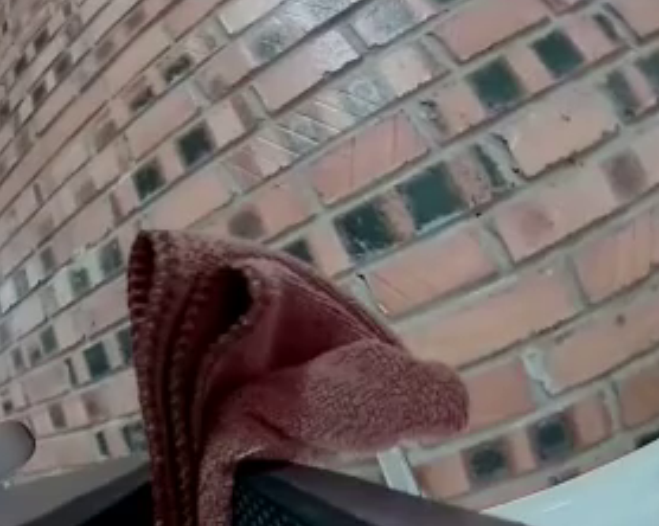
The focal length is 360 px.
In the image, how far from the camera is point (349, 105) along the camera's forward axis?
1.190ft

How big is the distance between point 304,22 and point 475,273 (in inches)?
12.56

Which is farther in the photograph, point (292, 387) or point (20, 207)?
point (20, 207)

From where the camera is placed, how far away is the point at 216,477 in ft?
0.279

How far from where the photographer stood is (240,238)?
382 millimetres

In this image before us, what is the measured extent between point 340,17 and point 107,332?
1.608 feet

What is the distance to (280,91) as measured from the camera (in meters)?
0.377

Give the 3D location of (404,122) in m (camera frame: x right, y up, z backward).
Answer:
(0.077, 0.136, -0.353)

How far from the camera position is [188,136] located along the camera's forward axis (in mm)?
399

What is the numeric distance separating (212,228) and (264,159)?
97mm

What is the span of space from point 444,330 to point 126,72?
51.8 centimetres

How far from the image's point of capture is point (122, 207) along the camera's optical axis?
41.7 centimetres

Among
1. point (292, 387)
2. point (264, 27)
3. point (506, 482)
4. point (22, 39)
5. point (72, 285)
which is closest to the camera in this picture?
point (292, 387)

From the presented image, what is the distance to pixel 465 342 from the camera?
0.338 metres

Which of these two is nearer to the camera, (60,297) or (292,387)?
(292,387)

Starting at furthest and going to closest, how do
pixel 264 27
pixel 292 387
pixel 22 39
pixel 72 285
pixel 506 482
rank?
pixel 22 39
pixel 72 285
pixel 264 27
pixel 506 482
pixel 292 387

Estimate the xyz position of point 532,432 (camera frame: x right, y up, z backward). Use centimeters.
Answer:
(19.8, -15.2, -32.0)

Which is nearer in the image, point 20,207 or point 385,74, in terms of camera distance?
point 385,74

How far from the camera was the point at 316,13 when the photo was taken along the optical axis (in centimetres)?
37.0

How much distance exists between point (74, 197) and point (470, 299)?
1.734 feet

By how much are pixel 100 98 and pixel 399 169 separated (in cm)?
43.2

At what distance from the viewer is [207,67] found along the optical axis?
1.299 feet

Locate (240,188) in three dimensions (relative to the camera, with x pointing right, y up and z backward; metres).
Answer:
(-0.095, 0.084, -0.384)
